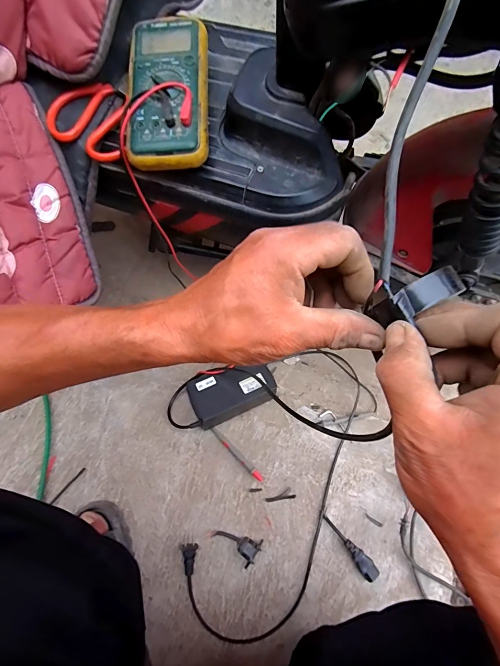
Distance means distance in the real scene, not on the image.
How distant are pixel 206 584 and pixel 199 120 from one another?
641 millimetres

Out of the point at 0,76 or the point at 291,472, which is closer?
the point at 0,76

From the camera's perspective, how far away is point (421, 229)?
432 mm

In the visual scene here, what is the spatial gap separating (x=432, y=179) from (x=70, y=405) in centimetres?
67.5

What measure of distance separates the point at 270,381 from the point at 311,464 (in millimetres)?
163

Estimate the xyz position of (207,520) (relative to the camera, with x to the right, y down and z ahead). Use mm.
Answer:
(-70, 309, 572)

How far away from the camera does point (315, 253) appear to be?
0.195 m

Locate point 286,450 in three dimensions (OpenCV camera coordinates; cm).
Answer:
(6.6, 21.2, 62.9)

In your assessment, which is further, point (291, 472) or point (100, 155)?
point (291, 472)

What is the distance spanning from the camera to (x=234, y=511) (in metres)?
0.579

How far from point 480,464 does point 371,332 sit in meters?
0.086

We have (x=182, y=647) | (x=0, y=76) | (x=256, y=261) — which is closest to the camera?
(x=256, y=261)

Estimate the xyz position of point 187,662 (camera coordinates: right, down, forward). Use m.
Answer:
(-0.090, 0.471, 0.496)

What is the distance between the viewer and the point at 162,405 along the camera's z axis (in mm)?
659

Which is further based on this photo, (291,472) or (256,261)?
(291,472)

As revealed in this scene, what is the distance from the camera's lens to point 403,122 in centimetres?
18.5

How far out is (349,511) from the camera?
1.921 ft

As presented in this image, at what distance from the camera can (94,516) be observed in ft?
1.795

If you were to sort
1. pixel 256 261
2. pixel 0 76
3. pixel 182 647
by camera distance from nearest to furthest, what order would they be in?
1. pixel 256 261
2. pixel 0 76
3. pixel 182 647

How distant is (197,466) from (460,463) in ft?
1.736

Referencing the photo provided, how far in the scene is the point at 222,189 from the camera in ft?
1.374

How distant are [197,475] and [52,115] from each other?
56.6cm

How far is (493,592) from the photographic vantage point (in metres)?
0.147
